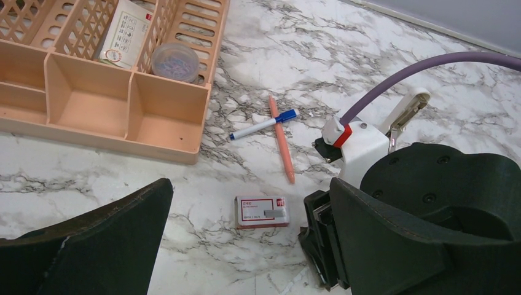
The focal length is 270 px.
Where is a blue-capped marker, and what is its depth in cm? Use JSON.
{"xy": [290, 114], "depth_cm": 39.5}
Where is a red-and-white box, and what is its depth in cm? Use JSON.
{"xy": [261, 211], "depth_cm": 33.7}
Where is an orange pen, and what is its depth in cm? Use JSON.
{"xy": [279, 132], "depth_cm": 39.5}
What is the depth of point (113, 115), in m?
0.324
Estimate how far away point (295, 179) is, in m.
0.383
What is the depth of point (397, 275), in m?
0.077
